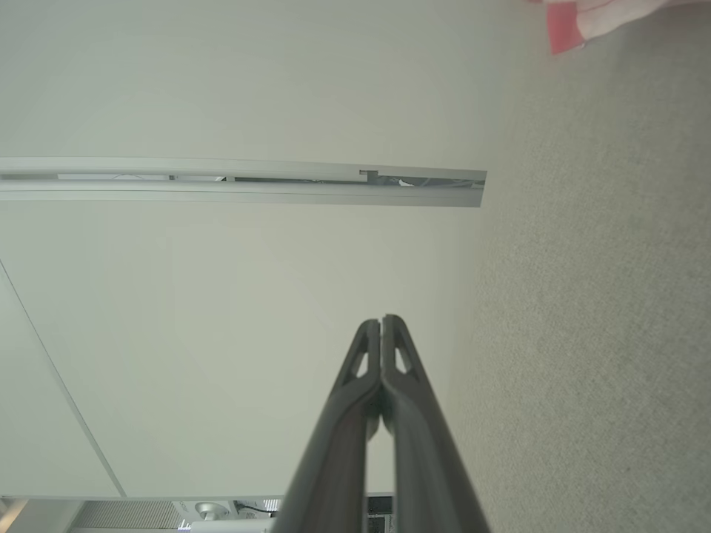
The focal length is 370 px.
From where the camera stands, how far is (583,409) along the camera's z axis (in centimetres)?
19.5

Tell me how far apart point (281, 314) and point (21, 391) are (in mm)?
649

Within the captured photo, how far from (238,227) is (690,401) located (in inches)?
26.07

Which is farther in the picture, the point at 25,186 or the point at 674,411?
the point at 25,186

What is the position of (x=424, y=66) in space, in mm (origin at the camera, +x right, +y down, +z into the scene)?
(112, -324, 577)

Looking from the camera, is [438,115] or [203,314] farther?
[203,314]

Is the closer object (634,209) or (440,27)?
(634,209)

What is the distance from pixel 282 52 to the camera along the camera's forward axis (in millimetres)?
567

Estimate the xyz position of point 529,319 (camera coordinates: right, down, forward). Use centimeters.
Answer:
(12.7, 3.9, 25.9)

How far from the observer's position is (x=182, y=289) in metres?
0.734

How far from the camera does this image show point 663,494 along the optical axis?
0.139 meters

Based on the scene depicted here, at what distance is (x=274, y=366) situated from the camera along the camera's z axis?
0.814 metres

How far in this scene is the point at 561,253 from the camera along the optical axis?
221 mm

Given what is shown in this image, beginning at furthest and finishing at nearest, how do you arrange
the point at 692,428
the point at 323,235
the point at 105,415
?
the point at 105,415 → the point at 323,235 → the point at 692,428

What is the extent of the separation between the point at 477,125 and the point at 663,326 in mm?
552

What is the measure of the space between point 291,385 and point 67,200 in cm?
56.2

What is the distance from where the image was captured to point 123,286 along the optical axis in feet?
2.406

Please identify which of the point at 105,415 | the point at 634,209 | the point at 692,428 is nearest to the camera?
the point at 692,428

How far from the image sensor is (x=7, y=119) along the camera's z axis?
2.019 ft

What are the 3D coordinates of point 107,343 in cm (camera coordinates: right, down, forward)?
(-52.4, 16.2, 79.1)

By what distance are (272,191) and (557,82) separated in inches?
19.89

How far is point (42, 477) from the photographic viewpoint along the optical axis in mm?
984

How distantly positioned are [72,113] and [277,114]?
1.110 ft
